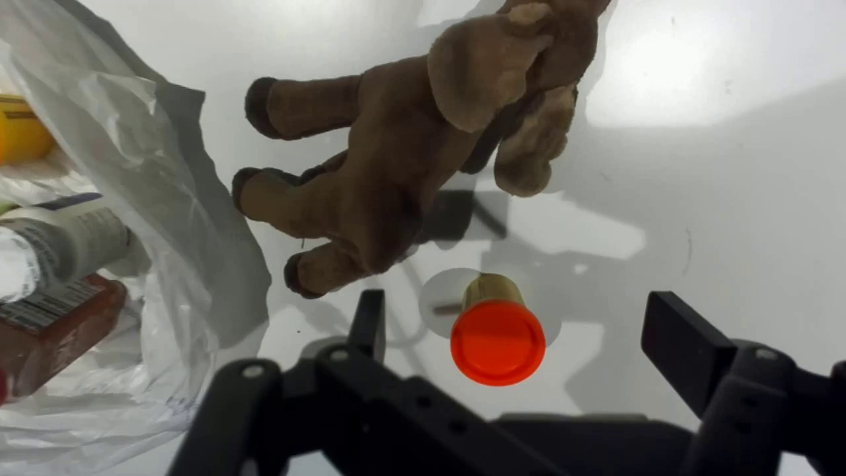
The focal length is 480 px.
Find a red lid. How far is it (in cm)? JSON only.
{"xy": [498, 342], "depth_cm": 26.8}
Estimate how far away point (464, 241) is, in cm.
30.4
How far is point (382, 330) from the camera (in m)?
0.14
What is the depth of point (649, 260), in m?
0.30
